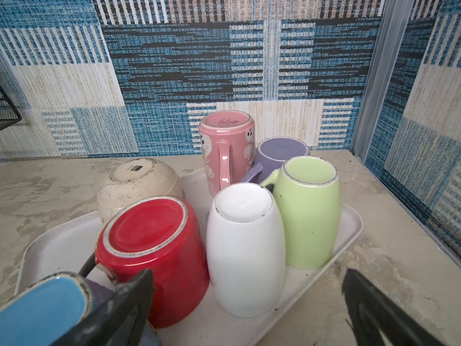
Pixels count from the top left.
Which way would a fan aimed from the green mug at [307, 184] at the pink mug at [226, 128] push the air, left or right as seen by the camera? left
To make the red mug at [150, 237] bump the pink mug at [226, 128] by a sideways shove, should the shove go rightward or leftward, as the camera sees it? rightward
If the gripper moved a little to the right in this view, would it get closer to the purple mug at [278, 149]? yes
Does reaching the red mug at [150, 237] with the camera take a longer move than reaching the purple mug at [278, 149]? no
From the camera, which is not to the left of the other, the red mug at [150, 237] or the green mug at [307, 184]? the green mug
